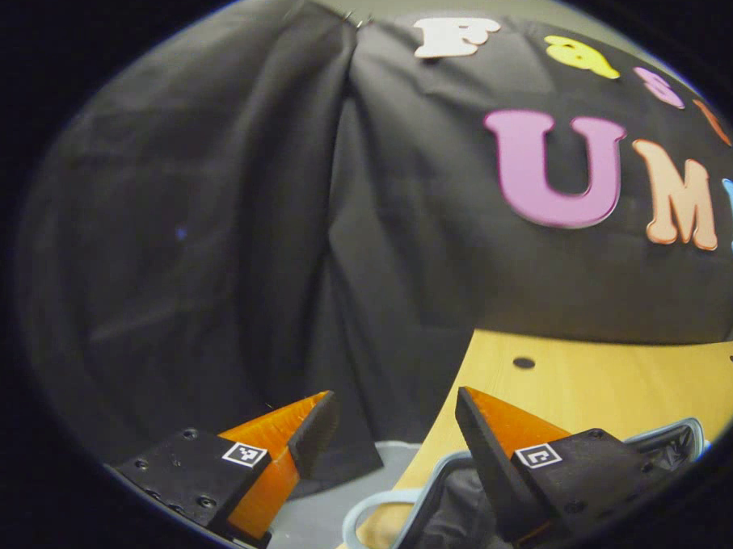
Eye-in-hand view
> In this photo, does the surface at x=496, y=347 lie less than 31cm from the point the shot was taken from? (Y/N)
N
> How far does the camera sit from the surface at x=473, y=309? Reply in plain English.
That's 62.6cm.
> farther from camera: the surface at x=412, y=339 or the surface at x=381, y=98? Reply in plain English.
It's the surface at x=412, y=339.
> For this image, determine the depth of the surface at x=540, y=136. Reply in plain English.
The depth is 38.7cm.
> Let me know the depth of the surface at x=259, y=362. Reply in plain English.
About 51.1cm from the camera.
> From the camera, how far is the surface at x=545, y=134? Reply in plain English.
Its depth is about 37.8cm.
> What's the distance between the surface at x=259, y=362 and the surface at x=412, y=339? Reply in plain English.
It comes to 42.7cm.
